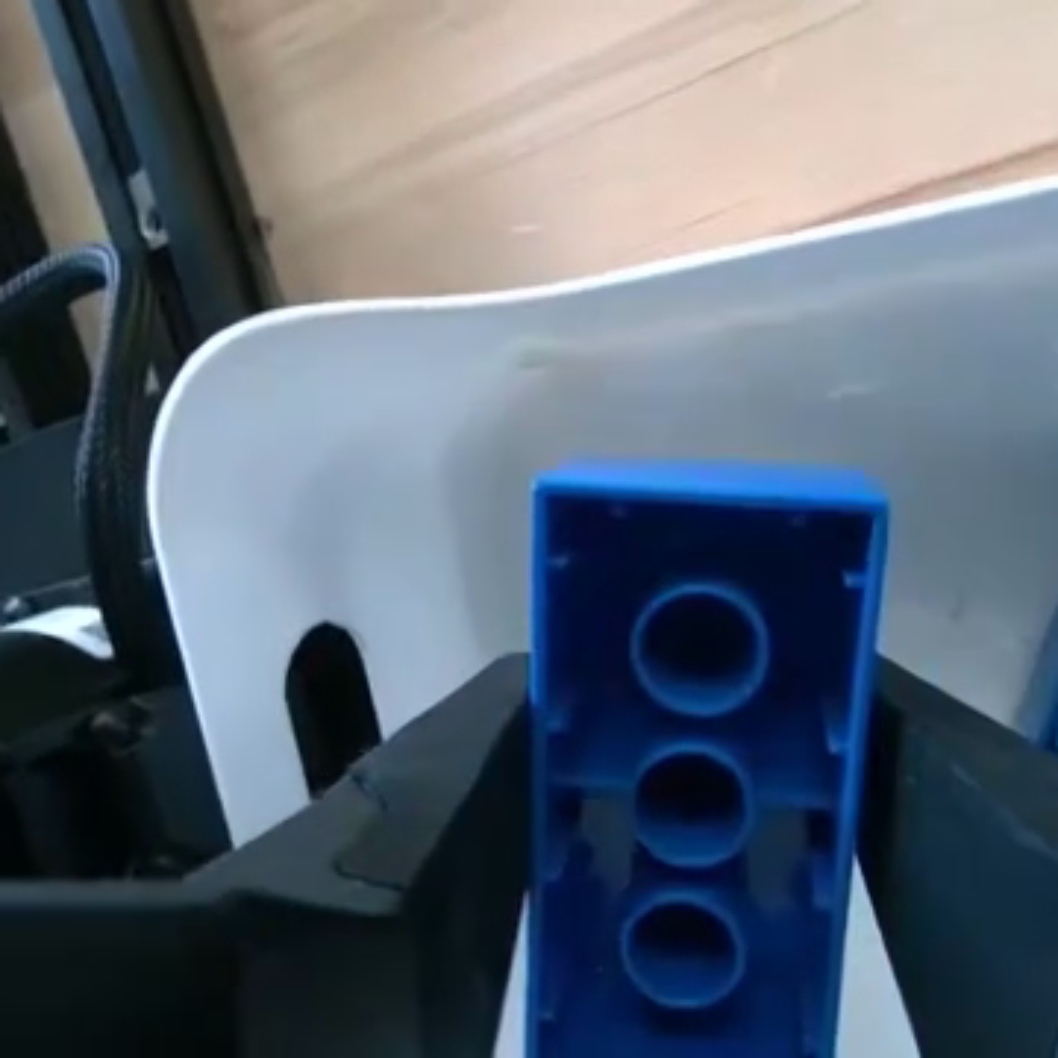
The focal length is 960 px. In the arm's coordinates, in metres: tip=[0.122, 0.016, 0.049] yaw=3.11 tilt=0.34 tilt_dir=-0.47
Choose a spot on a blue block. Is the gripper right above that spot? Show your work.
Blue block: at (700, 750)
Where the gripper would land: (700, 703)
Offset right in the image ≈ 0.005 m
Offset up in the image ≈ 0.004 m
Image right, in the arm's axes = (cos(yaw), sin(yaw)) = (cos(3.11), sin(3.11)) = (-1.000, 0.032)
Image up, in the arm's axes = (-sin(yaw), cos(yaw)) = (-0.032, -1.000)
Move = offset right · image right + offset up · image up = 0.005 · (-1.000, 0.032) + 0.004 · (-0.032, -1.000) = (-0.005, -0.004) m
Goal = tip + move = (0.122, 0.016) + (-0.005, -0.004) = (0.117, 0.012) m
Length of the move = √((-0.005)² + (-0.004)²) = 0.006 m
Lined up (within 0.02 m)? 0.006 < 0.02, so yes
